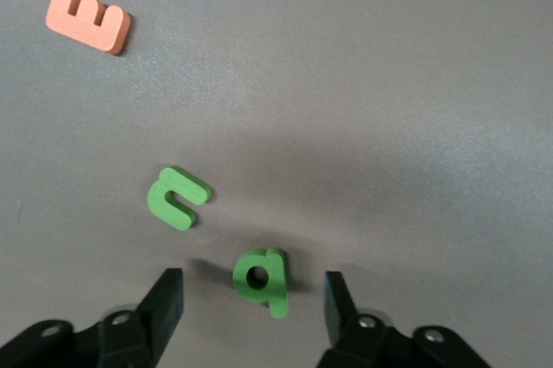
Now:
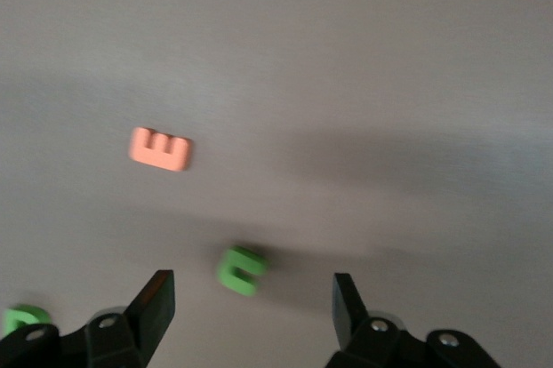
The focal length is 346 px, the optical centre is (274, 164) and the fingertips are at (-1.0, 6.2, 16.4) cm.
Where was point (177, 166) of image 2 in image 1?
[110, 46]
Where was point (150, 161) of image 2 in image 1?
[74, 34]
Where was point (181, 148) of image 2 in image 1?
[117, 23]
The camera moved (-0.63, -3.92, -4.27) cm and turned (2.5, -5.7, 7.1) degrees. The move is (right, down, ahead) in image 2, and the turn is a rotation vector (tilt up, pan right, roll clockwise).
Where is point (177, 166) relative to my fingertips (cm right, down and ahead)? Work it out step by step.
Match in image 1: (110, 46)
Lens distortion: small
With the camera's turn undone = (110, 46) rotated by (-2.5, 5.7, -7.1) degrees = (141, 85)
Shift in y = 85 - 166 = -81 px
Pixels from centre = 85 - 164 = -79 px
Depth = (focal length · move down - pixels from centre · move ahead) / shift = (346 · (-3.92) - (-79) · (-4.27)) / (-81) = (-1356.32 - 337.33) / (-81) = -1693.65 / (-81) = 20.9 cm
Right of the camera = (x - centre x) · depth / focal length = (177 - 274) · 20.9 / 346 = -5.9 cm
Down from the camera = (y - centre y) · depth / focal length = (166 - 164) · 20.9 / 346 = 0.1 cm
From the fingertips = (right, down, depth) - fingertips = (-5.9, 0.1, 20.9) - (-1.0, 6.2, 16.4) = (-4.9, -6.1, 4.5) cm
Is that point where the fingertips would close? no
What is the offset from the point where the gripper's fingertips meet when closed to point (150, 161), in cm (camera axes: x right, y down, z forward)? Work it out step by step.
Match in image 1: (74, 34)
Lens distortion: small
With the camera's turn undone = (74, 34) rotated by (-2.5, 5.7, -7.1) degrees = (107, 79)
Shift in y = 79 - 161 = -82 px
Pixels from centre = 79 - 164 = -85 px
Depth = (focal length · move down - pixels from centre · move ahead) / shift = (346 · (-3.92) - (-85) · (-4.27)) / (-82) = (-1356.32 - 362.95) / (-82) = -1719.27 / (-82) = 21.0 cm
Right of the camera = (x - centre x) · depth / focal length = (150 - 274) · 21.0 / 346 = -7.5 cm
Down from the camera = (y - centre y) · depth / focal length = (161 - 164) · 21.0 / 346 = -0.2 cm
From the fingertips = (right, down, depth) - fingertips = (-7.5, -0.2, 21.0) - (-1.0, 6.2, 16.4) = (-6.5, -6.4, 4.6) cm
Is that point where the fingertips would close? no
